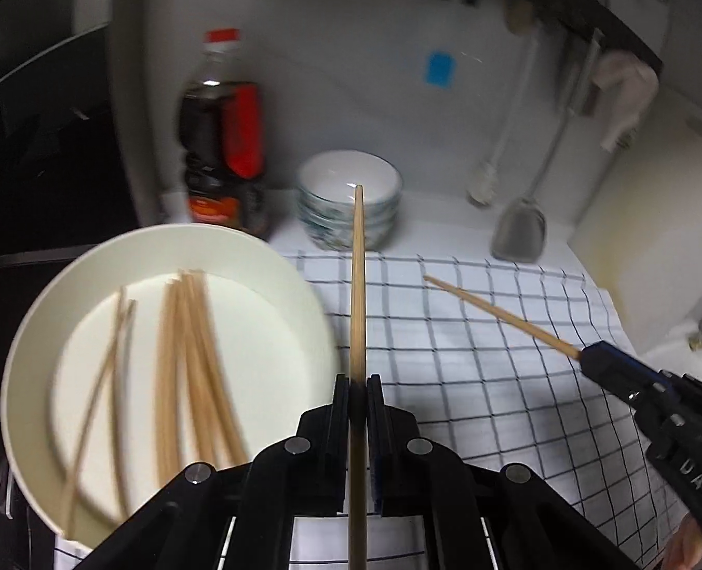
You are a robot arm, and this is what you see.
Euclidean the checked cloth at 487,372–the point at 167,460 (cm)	30.9
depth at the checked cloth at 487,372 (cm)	30.6
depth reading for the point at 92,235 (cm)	33.1
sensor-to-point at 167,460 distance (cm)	18.1
